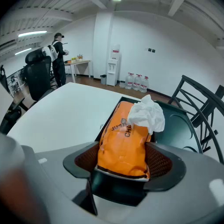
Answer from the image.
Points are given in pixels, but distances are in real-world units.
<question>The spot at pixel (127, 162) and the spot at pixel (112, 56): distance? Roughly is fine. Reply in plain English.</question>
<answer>Straight line: 240 centimeters.</answer>
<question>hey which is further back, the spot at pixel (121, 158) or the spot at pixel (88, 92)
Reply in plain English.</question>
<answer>The spot at pixel (88, 92), it's more distant.</answer>
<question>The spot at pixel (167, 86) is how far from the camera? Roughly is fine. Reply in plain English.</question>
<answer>I'd estimate 174 centimeters.</answer>
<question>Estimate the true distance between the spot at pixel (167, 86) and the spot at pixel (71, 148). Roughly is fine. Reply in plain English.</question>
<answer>Roughly 277 centimeters in a straight line.</answer>
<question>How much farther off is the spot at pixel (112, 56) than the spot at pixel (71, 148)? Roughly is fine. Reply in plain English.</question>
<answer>161 centimeters more distance.</answer>
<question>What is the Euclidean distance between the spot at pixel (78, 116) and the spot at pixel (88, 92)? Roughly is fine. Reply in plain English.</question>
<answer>I get 17 centimeters.</answer>
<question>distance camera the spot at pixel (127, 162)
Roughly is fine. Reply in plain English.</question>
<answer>Somewhere near 9 centimeters.</answer>
